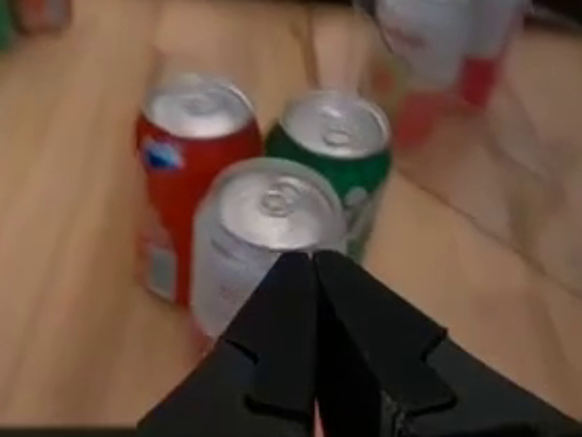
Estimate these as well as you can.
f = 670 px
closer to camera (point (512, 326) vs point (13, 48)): point (512, 326)
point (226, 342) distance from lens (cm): 7
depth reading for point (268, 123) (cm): 52
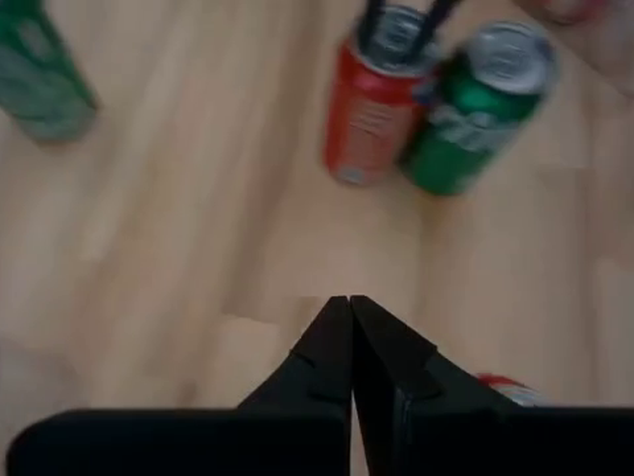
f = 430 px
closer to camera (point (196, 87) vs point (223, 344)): point (223, 344)
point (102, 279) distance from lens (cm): 30
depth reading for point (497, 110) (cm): 26
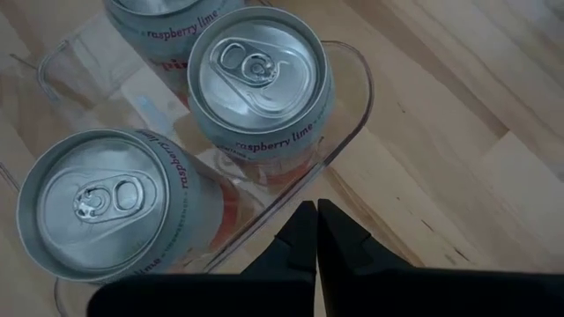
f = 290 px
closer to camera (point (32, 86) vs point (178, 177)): point (178, 177)
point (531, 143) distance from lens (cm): 23
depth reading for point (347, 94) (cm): 24
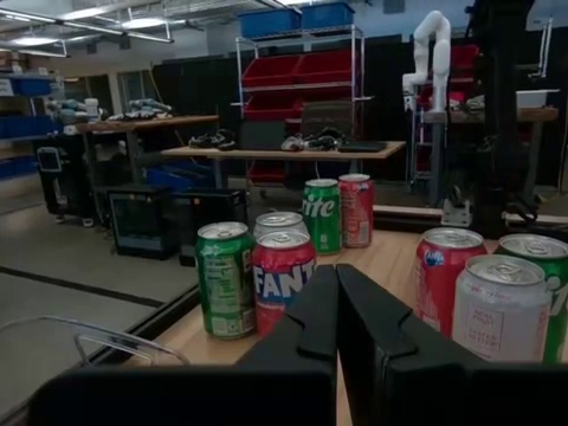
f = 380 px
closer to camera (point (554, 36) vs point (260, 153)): point (260, 153)
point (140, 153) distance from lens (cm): 366
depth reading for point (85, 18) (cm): 501
